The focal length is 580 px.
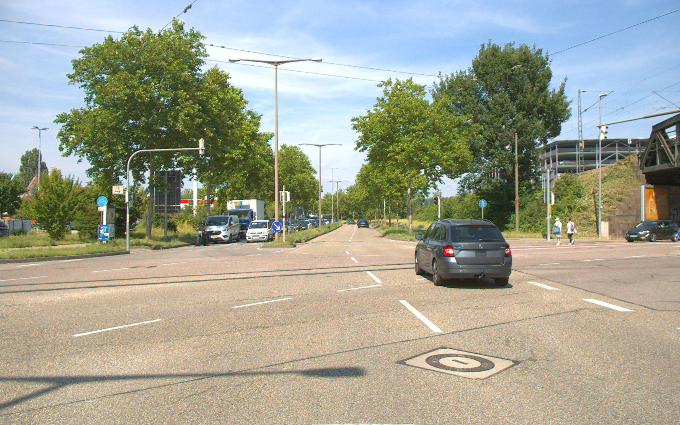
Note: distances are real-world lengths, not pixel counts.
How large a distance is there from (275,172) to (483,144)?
2618cm

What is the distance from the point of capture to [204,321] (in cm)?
846

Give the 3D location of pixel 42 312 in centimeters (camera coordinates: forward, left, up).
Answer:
(953, 486, -155)

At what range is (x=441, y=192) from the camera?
1648 inches

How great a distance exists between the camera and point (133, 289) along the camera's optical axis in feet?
40.7

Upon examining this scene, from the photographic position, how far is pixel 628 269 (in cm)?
1686

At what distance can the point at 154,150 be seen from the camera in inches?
1488

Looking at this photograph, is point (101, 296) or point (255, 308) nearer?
point (255, 308)

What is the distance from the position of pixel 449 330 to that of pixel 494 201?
4956 cm

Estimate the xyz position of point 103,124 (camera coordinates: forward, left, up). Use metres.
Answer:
(34.19, 13.88, 4.90)

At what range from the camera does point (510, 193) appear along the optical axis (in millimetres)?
57129

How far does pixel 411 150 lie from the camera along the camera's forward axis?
151ft

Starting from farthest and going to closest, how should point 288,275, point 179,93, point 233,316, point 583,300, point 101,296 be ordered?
1. point 179,93
2. point 288,275
3. point 101,296
4. point 583,300
5. point 233,316

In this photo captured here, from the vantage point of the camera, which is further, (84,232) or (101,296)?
(84,232)

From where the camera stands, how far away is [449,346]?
693 centimetres

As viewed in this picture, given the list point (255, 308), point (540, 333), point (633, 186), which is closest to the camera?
point (540, 333)

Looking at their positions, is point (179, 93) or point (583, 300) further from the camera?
point (179, 93)

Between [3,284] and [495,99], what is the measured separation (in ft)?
150

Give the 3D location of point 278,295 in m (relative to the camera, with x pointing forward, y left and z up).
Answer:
(11.41, 1.21, -1.55)

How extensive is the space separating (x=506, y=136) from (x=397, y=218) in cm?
1883

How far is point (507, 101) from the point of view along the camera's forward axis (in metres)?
51.9

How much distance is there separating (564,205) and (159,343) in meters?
45.4

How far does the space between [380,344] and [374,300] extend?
11.8 ft
